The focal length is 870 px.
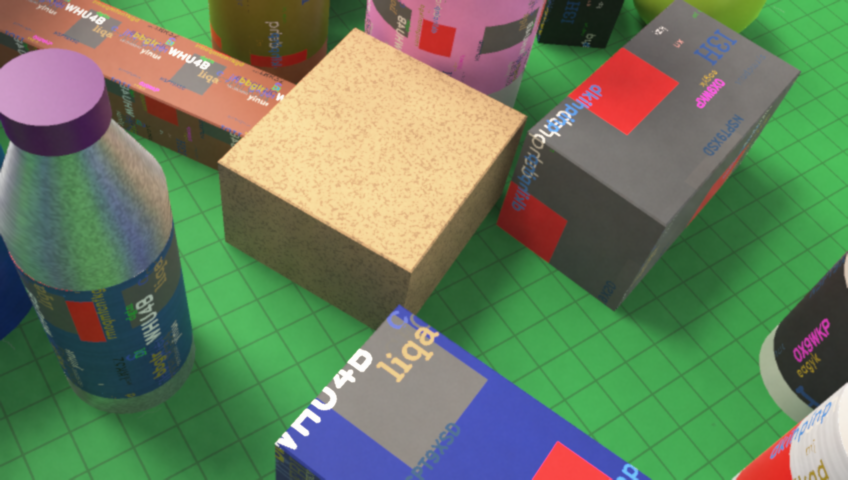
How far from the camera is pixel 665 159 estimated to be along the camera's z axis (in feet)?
1.272

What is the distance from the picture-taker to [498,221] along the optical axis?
0.442 m

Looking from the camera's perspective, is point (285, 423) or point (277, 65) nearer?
point (285, 423)

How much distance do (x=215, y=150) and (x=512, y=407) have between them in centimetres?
20.5

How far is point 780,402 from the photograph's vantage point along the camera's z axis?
0.404 meters

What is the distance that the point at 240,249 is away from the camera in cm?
41.5

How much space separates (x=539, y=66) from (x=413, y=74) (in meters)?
0.130

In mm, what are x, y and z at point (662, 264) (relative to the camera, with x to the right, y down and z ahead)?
(122, 13, 445)

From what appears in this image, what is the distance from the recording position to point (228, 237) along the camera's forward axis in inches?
16.24

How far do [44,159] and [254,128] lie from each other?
13.7 centimetres

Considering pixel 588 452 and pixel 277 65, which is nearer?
pixel 588 452

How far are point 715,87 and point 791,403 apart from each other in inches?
5.99

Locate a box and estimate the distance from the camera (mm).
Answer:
[641, 149], 389 mm

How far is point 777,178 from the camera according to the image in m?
0.491

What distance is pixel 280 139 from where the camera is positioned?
14.96 inches

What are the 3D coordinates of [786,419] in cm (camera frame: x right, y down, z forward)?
(16.8, 8.3, 40.3)

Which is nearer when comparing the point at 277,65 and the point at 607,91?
the point at 607,91

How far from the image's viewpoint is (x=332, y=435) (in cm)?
30.0
